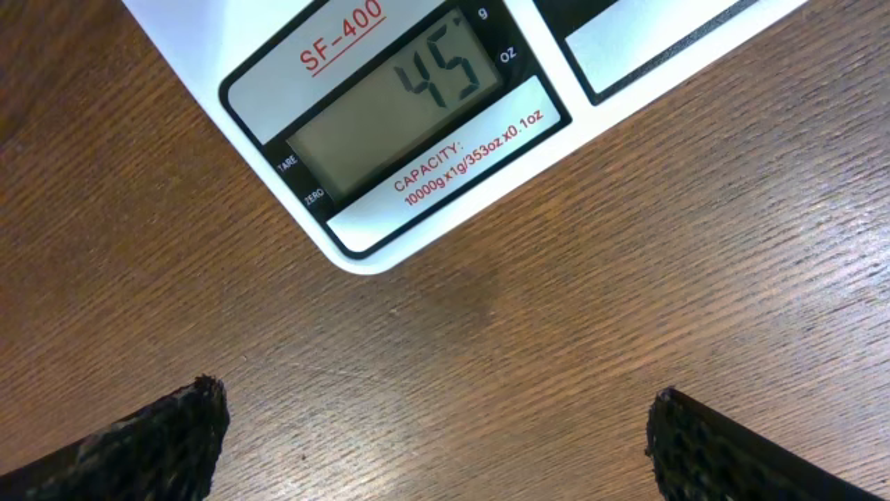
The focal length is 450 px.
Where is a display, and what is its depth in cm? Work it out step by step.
Position in the image: (437, 77)
Edges: (312, 170), (480, 44)
Apparent size = √((480 - 312)² + (170 - 44)²) = 210 px
Real size ≈ 5.1 cm
Depth = focal length · real size / apparent size = 450 · 5.1 / 210 = 10.9 cm
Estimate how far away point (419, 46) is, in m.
0.10
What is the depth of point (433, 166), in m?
0.11
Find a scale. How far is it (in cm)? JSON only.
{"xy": [397, 106], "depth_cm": 10.8}
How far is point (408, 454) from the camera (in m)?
0.16
